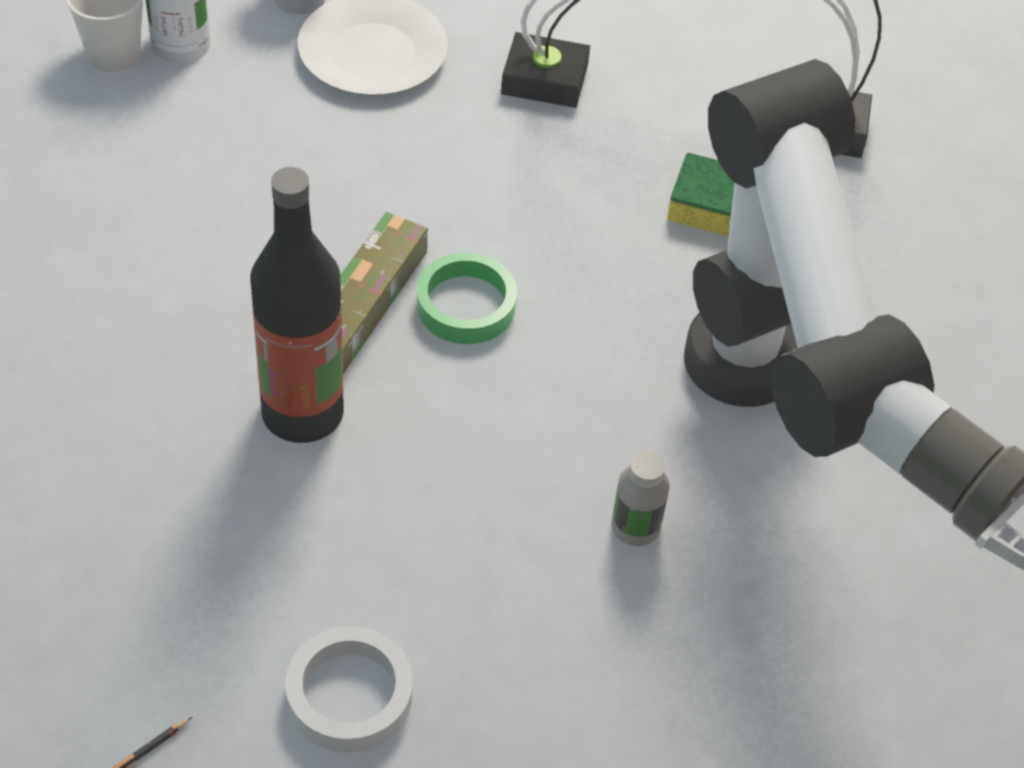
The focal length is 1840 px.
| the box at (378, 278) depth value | 1.75 meters |
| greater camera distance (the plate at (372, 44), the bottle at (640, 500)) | The plate |
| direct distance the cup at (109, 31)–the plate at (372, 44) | 0.28 meters |
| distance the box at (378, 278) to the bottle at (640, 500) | 0.36 meters |
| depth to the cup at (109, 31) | 1.90 meters |
